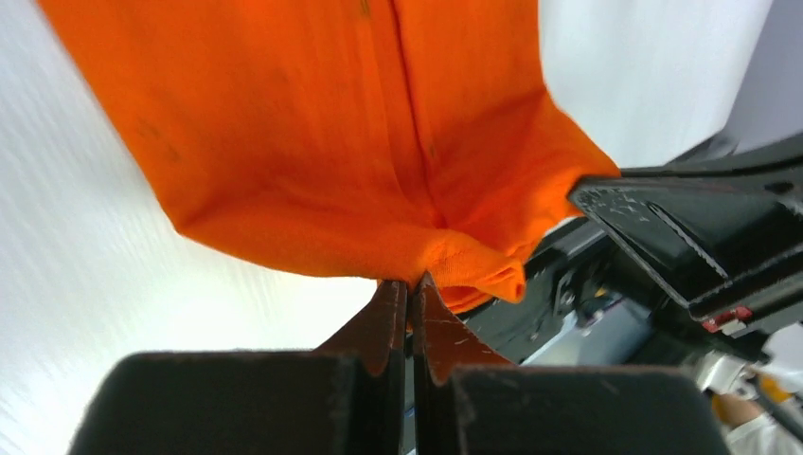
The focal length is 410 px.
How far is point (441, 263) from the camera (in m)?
0.162
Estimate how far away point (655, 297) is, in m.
0.409
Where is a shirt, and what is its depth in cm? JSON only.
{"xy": [379, 170], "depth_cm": 21.4}
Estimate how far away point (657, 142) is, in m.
0.429
